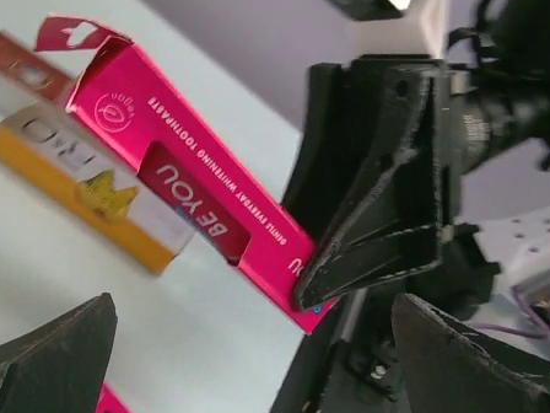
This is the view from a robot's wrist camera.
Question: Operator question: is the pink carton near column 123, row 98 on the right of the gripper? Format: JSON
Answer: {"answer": false}

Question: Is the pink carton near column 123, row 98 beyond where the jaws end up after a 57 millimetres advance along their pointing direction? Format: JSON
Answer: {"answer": true}

